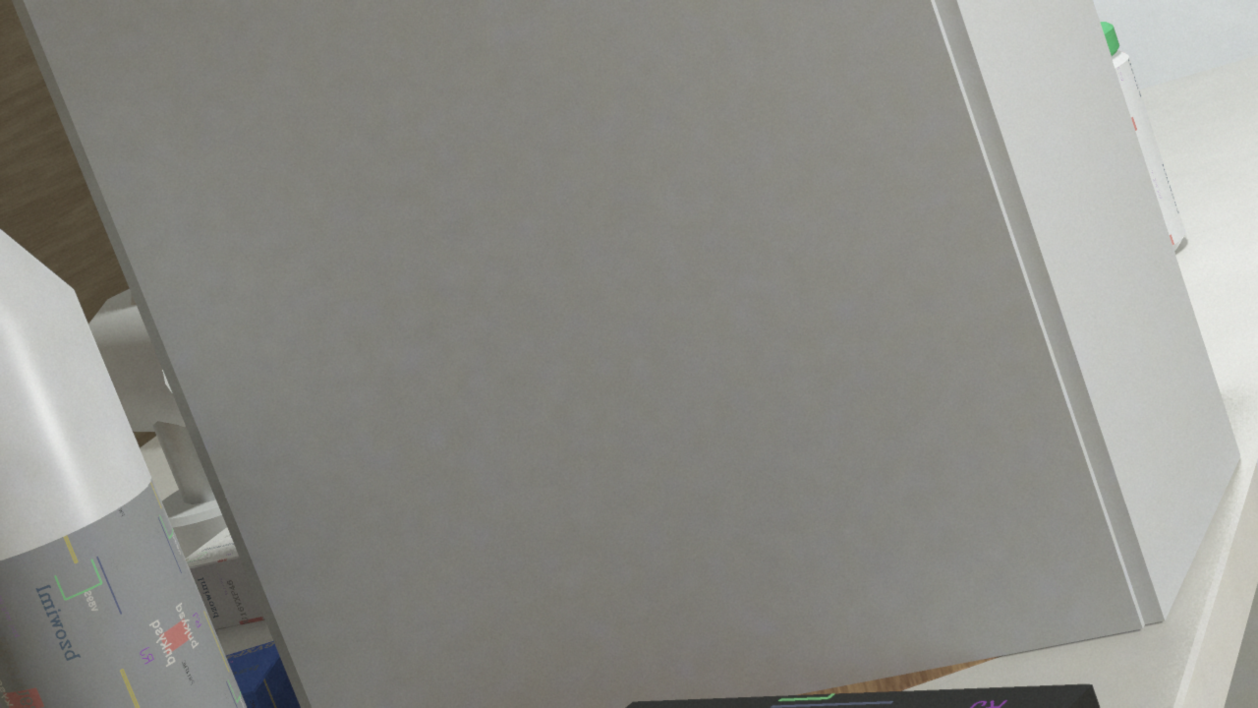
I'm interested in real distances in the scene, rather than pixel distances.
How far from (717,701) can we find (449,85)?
0.243 metres

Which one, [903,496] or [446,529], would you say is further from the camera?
[446,529]

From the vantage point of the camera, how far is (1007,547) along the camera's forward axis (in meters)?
1.001

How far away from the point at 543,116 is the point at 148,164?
16.8cm

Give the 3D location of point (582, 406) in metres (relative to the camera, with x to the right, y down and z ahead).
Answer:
(-0.017, 0.020, 1.045)

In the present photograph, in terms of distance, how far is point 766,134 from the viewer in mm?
982

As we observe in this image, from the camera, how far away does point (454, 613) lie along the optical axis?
1096 mm

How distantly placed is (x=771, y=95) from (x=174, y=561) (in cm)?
28.9

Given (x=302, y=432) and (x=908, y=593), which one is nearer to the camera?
(x=908, y=593)

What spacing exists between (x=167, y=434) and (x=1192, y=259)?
0.573 m

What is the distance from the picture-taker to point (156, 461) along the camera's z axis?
6.358 feet

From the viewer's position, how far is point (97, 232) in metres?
4.696

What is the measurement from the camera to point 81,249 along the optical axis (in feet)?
15.298

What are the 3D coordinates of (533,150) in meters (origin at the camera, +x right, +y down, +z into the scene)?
(-0.035, -0.074, 1.017)

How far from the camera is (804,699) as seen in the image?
0.943 metres

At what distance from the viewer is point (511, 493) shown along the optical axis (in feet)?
3.505

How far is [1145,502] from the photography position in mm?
1004

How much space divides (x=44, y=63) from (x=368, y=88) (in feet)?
0.461

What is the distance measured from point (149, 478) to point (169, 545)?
2.7 centimetres

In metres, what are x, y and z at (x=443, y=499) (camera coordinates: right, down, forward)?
(-0.071, 0.056, 1.080)
